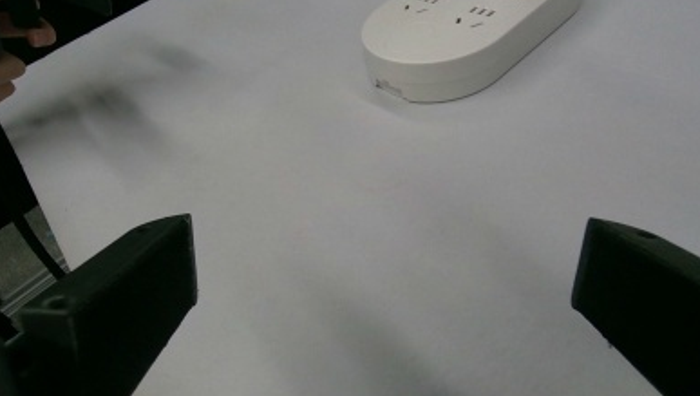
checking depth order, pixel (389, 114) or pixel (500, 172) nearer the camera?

Pixel (500, 172).

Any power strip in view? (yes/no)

Yes.

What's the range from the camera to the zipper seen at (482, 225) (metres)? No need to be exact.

No zipper visible.

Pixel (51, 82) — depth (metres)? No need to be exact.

0.42 m.

